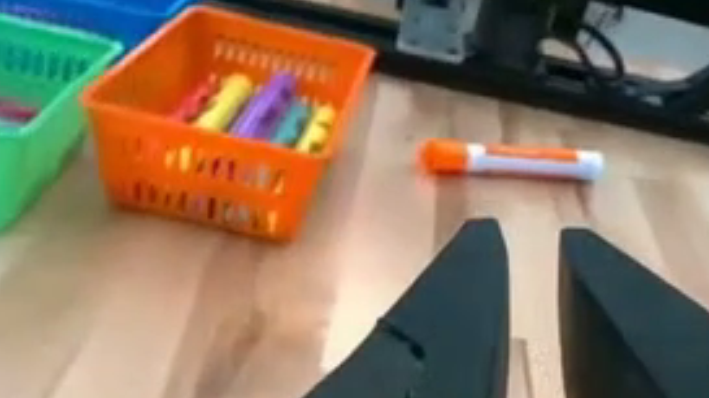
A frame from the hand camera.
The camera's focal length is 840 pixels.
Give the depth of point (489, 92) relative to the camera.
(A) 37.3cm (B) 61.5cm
B
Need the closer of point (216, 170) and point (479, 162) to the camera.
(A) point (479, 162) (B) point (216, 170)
B
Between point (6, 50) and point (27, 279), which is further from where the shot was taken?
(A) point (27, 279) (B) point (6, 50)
B
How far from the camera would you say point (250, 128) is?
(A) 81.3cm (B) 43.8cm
B
